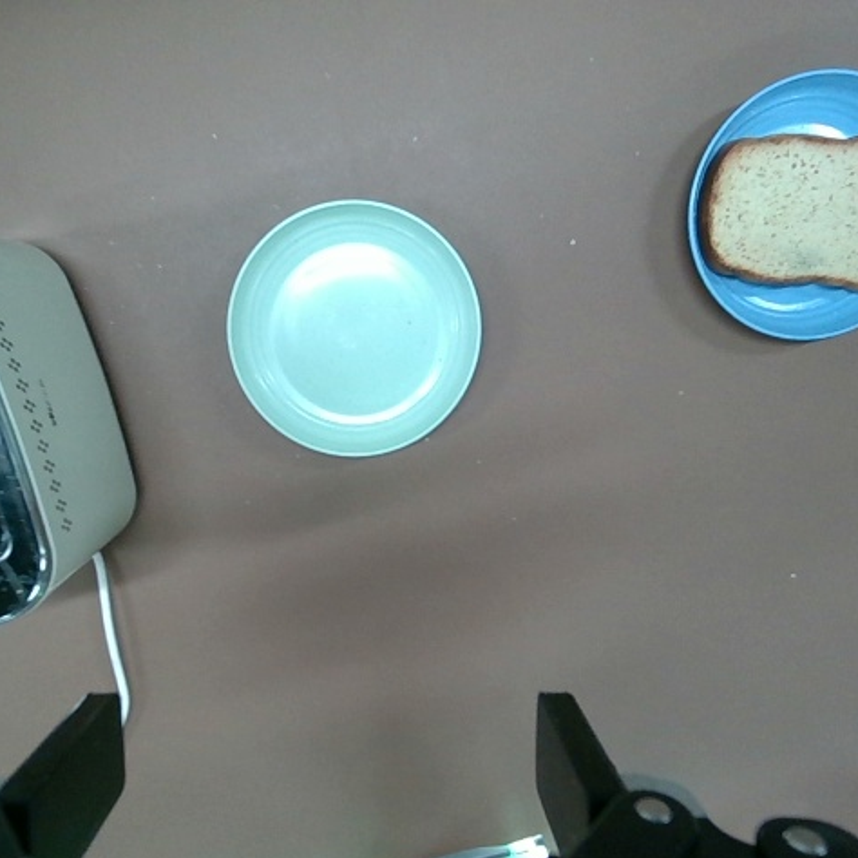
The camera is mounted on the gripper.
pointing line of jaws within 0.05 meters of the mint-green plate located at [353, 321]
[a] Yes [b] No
b
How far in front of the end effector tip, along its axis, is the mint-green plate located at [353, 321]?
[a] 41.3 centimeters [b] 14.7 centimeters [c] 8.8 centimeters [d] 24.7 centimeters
a
